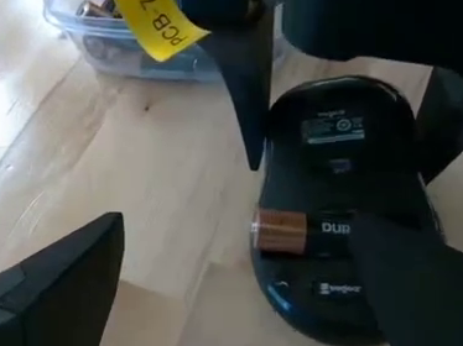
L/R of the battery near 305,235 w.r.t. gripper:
right
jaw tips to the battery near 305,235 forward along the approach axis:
0.019 meters
